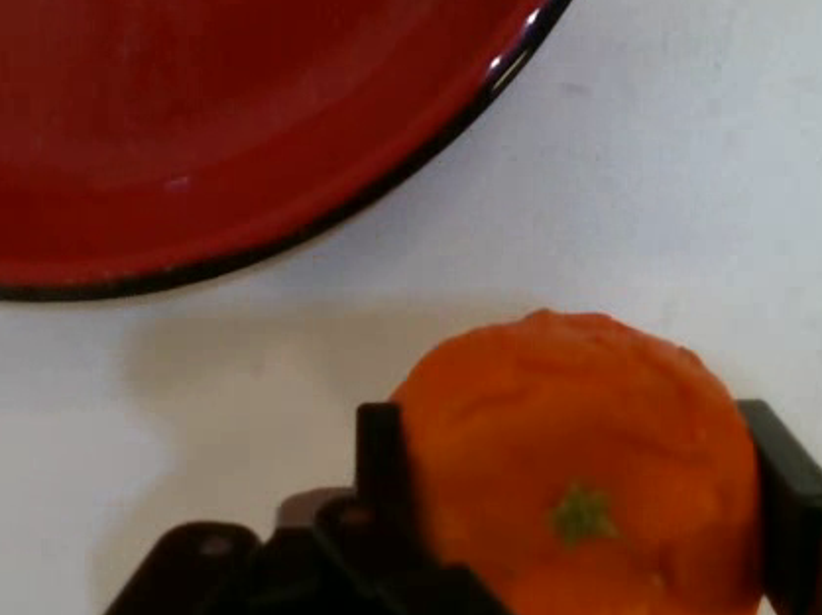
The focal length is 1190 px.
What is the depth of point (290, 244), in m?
0.24
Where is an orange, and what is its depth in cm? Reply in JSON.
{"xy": [581, 502], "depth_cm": 15.0}
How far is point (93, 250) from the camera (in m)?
0.25
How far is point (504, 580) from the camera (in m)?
0.15
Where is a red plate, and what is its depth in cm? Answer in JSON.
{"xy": [111, 20], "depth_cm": 27.8}
